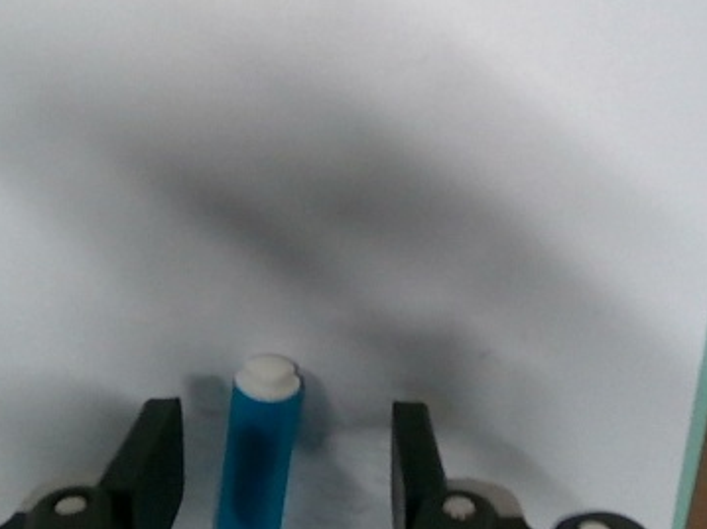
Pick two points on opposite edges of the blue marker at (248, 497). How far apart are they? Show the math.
Real size ~ 1.4 cm
Edge pixels: (221, 494), (281, 502)
Apparent size = sqrt((281 - 221)**2 + (502 - 494)**2) = 61 px
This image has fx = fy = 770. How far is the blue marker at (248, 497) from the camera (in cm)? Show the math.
Distance from the camera = focal length * real size / apparent size = 770 * 1.4 / 61 = 17.7 cm
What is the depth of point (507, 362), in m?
0.183
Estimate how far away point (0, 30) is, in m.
0.174
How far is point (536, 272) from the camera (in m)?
0.180
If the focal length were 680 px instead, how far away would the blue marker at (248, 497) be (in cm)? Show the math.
Distance from the camera = focal length * real size / apparent size = 680 * 1.4 / 61 = 15.6 cm
